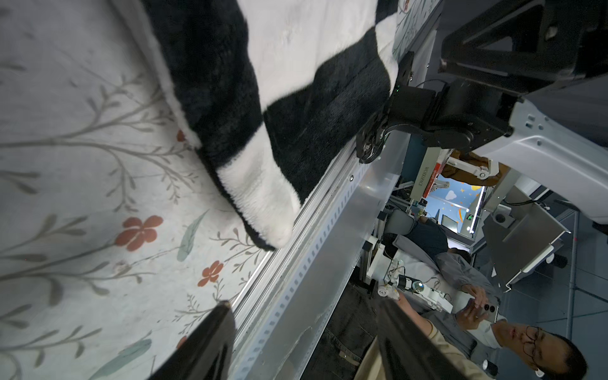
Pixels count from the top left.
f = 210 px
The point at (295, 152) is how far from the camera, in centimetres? 15 centimetres
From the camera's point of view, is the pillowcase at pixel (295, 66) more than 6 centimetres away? yes
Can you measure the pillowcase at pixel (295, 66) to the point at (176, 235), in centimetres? 11 centimetres
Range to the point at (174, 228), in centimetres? 11 centimetres
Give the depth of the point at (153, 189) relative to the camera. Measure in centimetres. 10 centimetres
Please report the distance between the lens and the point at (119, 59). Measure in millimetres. 74 millimetres
